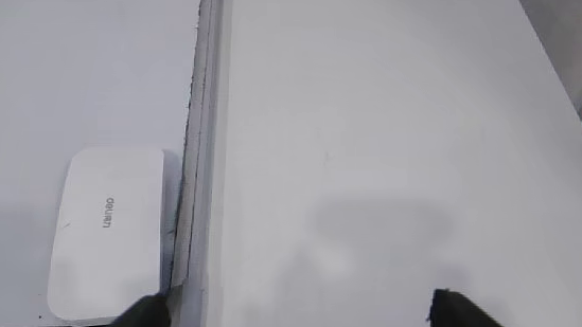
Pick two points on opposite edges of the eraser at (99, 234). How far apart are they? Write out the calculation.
Physical span ~ 6.9 cm
Edge pixels: (56, 229), (172, 243)
Span in the image = sqrt((172 - 56)**2 + (243 - 229)**2) = 117 px
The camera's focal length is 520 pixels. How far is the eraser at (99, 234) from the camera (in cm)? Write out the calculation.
Depth = focal length * physical span / span in the image = 520 * 6.9 / 117 = 30.7 cm
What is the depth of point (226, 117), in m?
0.43
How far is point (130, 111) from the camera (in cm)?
41.8
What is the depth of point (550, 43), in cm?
81.4
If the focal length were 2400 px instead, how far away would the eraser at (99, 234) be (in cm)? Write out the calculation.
Depth = focal length * physical span / span in the image = 2400 * 6.9 / 117 = 141.5 cm
